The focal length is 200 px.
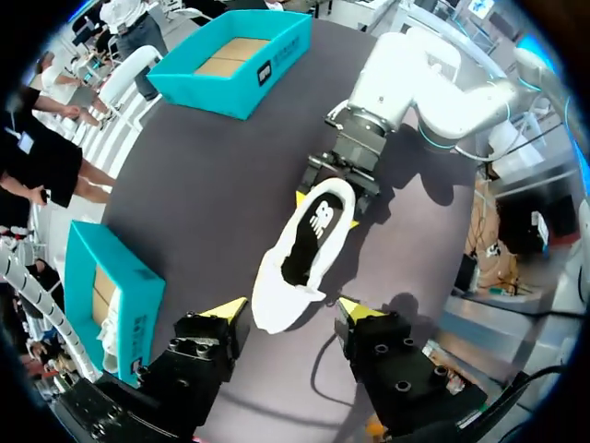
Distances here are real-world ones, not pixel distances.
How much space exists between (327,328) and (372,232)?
21.7 centimetres

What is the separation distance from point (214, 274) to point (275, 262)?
173 mm

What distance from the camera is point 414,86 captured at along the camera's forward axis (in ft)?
0.670

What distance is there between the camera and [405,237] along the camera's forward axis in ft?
1.225

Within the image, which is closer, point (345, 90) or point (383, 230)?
point (383, 230)

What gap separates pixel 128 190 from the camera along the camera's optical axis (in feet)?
1.269

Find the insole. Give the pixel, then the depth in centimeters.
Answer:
(314, 236), 33.5 centimeters

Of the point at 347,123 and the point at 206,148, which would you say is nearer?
the point at 347,123

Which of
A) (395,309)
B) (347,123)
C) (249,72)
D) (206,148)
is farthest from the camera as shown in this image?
(206,148)

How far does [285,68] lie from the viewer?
0.402 metres

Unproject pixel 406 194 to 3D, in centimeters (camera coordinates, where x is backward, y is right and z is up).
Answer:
(-38.2, 25.3, 7.1)

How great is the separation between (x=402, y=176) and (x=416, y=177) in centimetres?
4.2

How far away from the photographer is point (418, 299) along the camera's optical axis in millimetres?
359

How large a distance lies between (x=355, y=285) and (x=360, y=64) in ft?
2.078

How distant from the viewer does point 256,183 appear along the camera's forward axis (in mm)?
385

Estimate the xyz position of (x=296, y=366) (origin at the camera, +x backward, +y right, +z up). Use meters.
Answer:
(-0.347, 0.006, -0.308)

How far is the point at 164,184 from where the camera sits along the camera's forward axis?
387 mm

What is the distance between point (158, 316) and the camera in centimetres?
35.5
